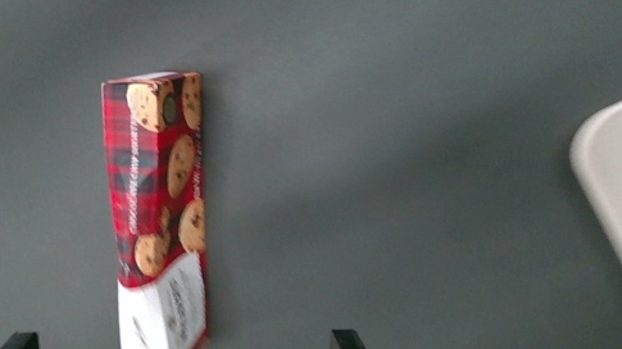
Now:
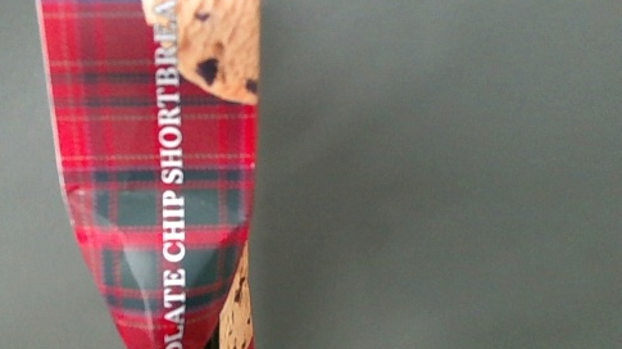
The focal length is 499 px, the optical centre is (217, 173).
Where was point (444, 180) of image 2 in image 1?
[344, 217]
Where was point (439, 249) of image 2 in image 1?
[343, 261]
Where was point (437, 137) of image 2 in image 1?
[339, 191]
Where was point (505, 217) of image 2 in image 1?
[384, 244]
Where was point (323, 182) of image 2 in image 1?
[269, 213]
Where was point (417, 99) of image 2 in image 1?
[325, 167]
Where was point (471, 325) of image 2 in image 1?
[364, 313]
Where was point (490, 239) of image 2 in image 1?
[375, 257]
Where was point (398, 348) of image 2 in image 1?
[318, 324]
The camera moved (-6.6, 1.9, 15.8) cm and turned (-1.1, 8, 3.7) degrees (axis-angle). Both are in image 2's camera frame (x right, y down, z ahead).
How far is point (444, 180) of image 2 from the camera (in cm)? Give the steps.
In image 1: (344, 217)
Lens distortion: small
Corrected for the turn = (344, 217) rotated by (1.1, -8, -3.7) degrees = (274, 201)
Shift in x = 274 - 444 = -170 px
Pixels from centre = 274 - 217 = 57 px
Depth = (focal length * move right - pixels from centre * move ahead) / shift = (499 * (-6.6) - 57 * 15.8) / (-170) = (-3293.4 - 900.6) / (-170) = -4194 / (-170) = 24.7 cm
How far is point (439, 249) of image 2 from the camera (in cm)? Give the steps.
In image 1: (343, 261)
Lens distortion: small
Corrected for the turn = (343, 261) rotated by (1.1, -8, -3.7) degrees = (276, 243)
Shift in x = 276 - 439 = -163 px
Pixels from centre = 276 - 217 = 59 px
Depth = (focal length * move right - pixels from centre * move ahead) / shift = (499 * (-6.6) - 59 * 15.8) / (-163) = (-3293.4 - 932.2) / (-163) = -4225.6 / (-163) = 25.9 cm
